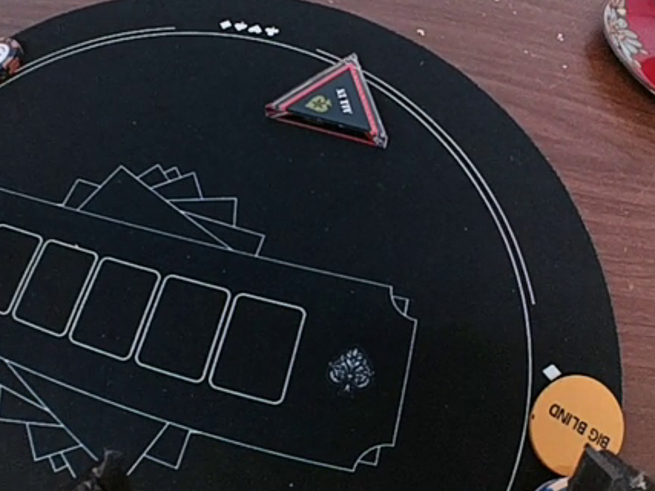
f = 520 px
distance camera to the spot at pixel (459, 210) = 26.3 cm.
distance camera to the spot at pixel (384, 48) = 32.0 cm.
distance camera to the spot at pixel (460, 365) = 22.5 cm.
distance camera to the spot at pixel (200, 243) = 24.8 cm.
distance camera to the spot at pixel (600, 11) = 37.0 cm.
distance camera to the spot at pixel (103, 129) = 27.9 cm.
